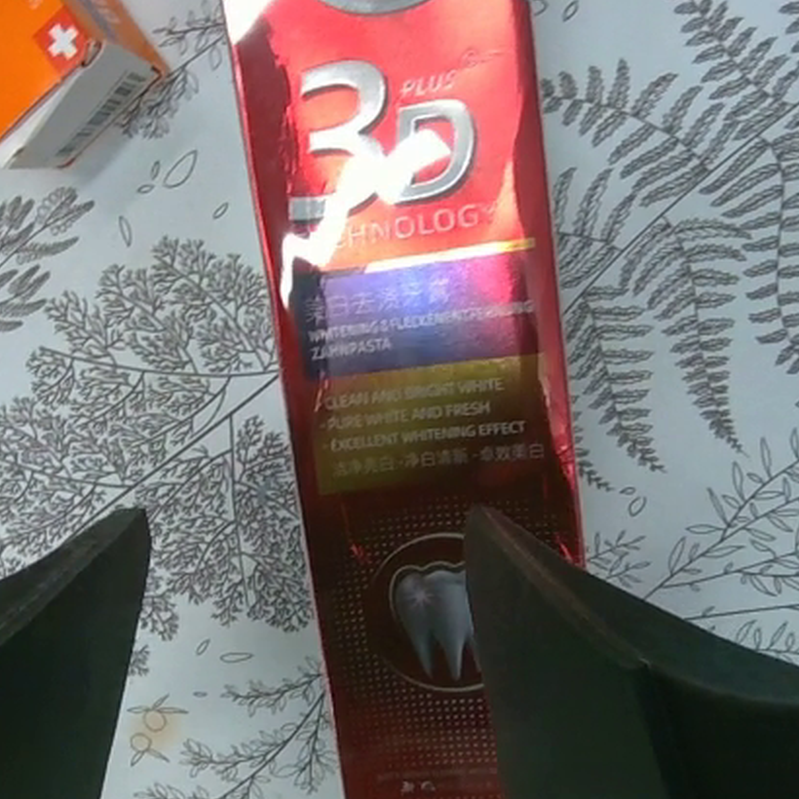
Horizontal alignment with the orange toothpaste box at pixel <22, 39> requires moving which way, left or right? Left
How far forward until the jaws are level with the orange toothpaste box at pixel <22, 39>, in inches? ~3.1 inches
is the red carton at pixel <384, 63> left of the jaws No
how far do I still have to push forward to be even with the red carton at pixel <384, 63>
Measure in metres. ~0.058 metres
